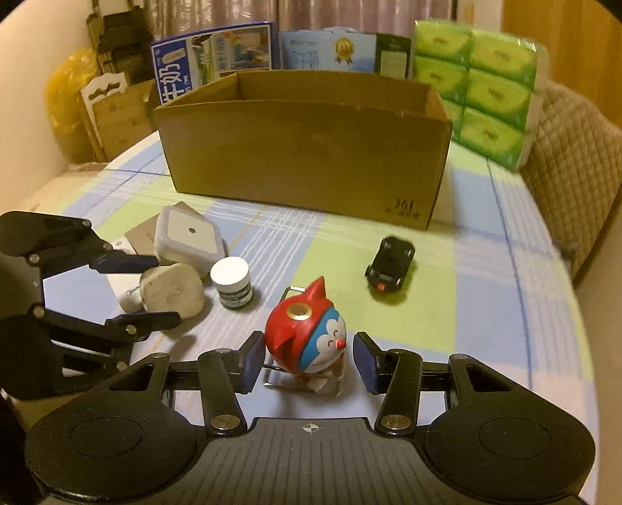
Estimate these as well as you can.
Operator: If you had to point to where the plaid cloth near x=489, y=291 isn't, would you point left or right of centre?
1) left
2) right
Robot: 1) left
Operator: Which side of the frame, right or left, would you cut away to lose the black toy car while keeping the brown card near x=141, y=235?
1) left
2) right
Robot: 2) right
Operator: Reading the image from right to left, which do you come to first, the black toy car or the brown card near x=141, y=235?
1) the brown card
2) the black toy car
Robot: 2) the black toy car
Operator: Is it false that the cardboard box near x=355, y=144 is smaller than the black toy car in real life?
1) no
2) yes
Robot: 2) yes
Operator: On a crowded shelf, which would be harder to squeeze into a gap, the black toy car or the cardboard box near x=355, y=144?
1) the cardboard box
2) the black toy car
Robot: 1) the cardboard box
